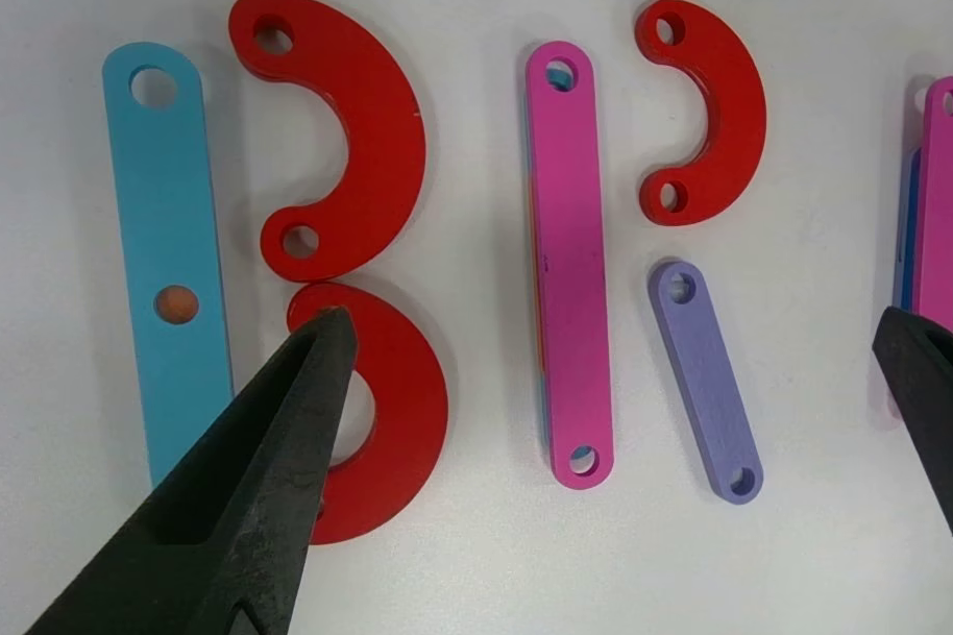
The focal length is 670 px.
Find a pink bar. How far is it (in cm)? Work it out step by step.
Location: (562, 111)
Endpoints: (558, 41), (581, 488)
Span in pixels = sqrt((581 - 558)^2 + (488 - 41)^2) = 448 px
True span ≈ 13.2 cm
Depth = focal length * true span / span in pixels = 670 * 13.2 / 448 = 19.7 cm
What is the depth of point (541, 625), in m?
0.218
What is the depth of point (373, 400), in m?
0.185
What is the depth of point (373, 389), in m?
0.184
